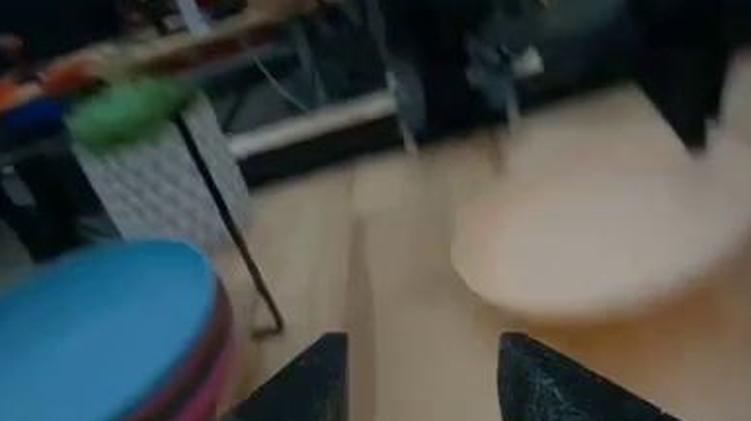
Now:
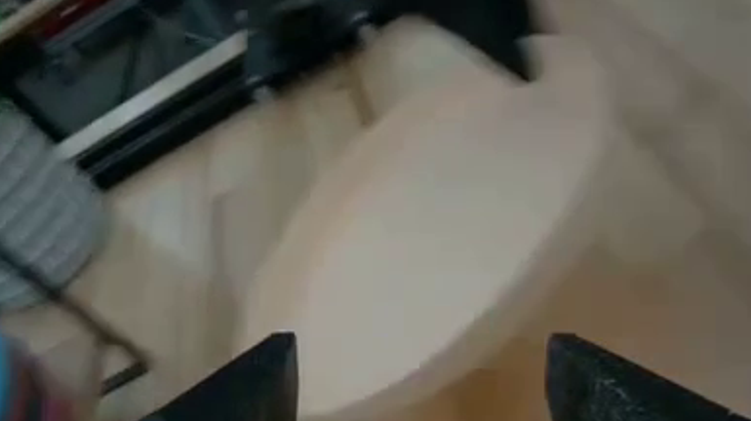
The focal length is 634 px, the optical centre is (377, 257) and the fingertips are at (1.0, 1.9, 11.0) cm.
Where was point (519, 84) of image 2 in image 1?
[688, 158]
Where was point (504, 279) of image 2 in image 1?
[646, 278]
